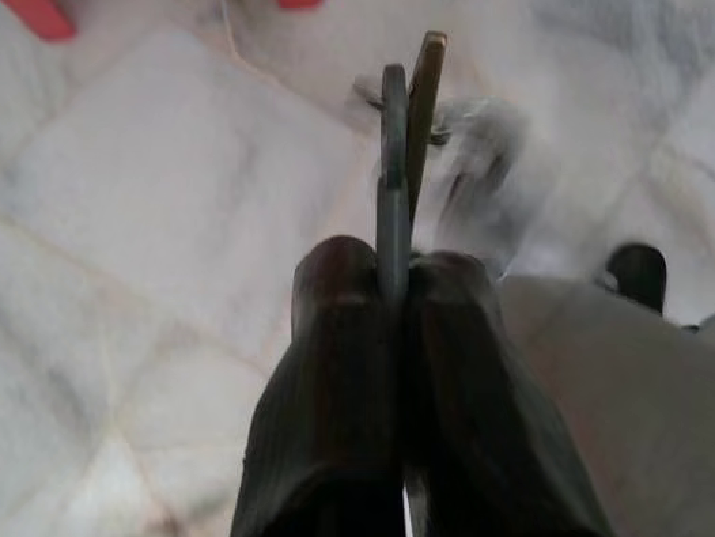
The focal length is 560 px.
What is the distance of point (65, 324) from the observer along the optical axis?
62.9 centimetres

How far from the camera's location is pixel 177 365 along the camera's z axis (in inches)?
24.85

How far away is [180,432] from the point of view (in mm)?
638

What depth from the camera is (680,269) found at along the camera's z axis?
2.051 feet

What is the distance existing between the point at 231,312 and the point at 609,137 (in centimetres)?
47.0

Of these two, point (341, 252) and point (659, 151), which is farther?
point (659, 151)

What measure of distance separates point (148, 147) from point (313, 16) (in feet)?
0.776

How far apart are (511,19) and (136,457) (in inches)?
25.95

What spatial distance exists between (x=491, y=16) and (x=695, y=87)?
0.242m

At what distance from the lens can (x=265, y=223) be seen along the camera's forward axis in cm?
61.7

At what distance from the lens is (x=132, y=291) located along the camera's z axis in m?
0.625

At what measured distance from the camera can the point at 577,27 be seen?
23.85 inches

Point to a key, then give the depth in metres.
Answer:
(408, 112), 0.086 metres

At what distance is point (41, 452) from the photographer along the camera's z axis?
642mm

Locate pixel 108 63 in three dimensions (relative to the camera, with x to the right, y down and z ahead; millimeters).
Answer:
(-284, -234, 608)

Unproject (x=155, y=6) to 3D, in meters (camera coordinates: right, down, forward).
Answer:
(-0.228, -0.297, 0.602)

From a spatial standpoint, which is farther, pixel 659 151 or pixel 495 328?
pixel 659 151
